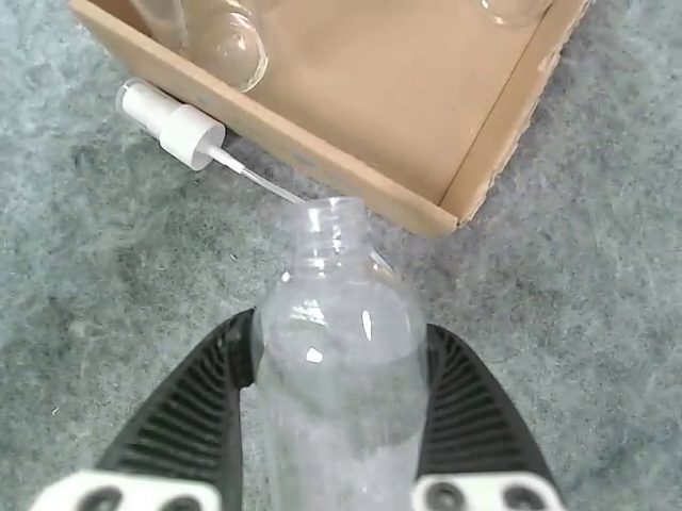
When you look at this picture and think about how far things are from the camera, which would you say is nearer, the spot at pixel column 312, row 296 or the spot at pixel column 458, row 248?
Between the spot at pixel column 312, row 296 and the spot at pixel column 458, row 248, the one closer to the camera is the spot at pixel column 312, row 296.
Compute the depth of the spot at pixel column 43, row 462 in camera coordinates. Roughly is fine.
The spot at pixel column 43, row 462 lies at roughly 21 centimeters from the camera.
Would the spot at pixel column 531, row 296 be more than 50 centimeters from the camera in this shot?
no
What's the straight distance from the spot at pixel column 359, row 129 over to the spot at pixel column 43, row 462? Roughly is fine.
A string stretched from the spot at pixel column 359, row 129 to the spot at pixel column 43, row 462 would measure 20 centimeters.
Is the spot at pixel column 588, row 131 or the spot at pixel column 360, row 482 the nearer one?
Of the spot at pixel column 588, row 131 and the spot at pixel column 360, row 482, the one in front from the camera's view is the spot at pixel column 360, row 482.
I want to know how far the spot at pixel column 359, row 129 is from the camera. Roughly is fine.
The camera is separated from the spot at pixel column 359, row 129 by 23 centimeters.
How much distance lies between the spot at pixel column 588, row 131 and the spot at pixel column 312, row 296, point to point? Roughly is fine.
Between the spot at pixel column 588, row 131 and the spot at pixel column 312, row 296, the distance is 18 centimeters.
